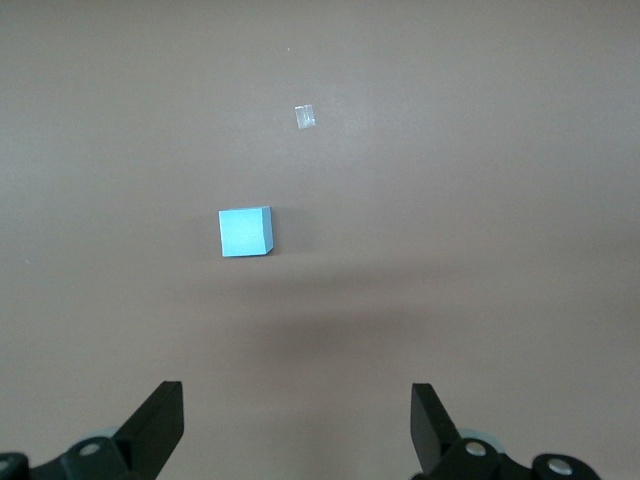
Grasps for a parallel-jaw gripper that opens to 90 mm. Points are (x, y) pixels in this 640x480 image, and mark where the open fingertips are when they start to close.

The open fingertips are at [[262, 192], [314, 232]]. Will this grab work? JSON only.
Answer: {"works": false, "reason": "slips"}

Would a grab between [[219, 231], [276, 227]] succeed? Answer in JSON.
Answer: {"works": true}

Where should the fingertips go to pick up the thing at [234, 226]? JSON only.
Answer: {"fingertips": [[219, 231], [276, 228]]}

